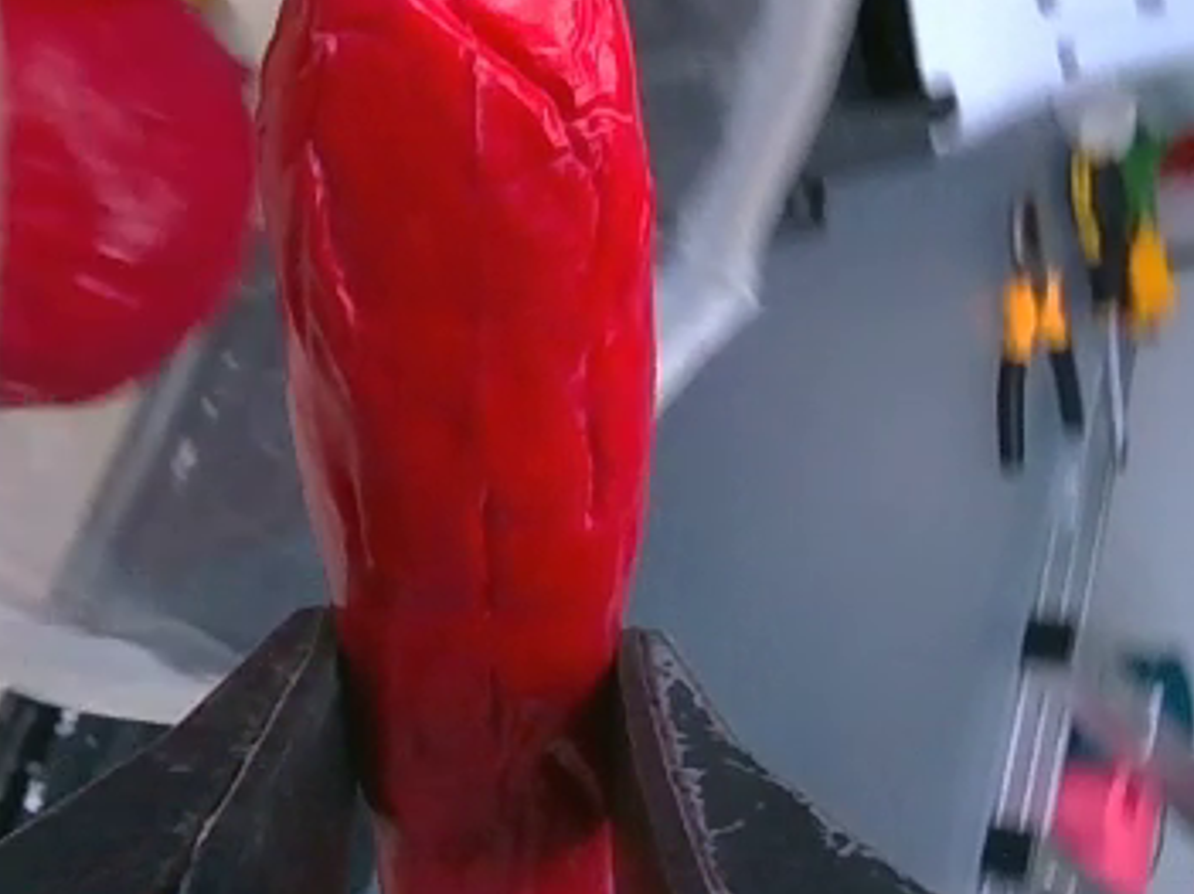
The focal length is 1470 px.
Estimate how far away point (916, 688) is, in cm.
67.5
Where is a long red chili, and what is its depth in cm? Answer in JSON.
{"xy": [454, 158], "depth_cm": 9.9}
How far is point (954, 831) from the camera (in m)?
0.707
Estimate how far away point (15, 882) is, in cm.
8.1
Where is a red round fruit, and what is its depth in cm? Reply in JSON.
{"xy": [124, 130], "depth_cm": 20.9}
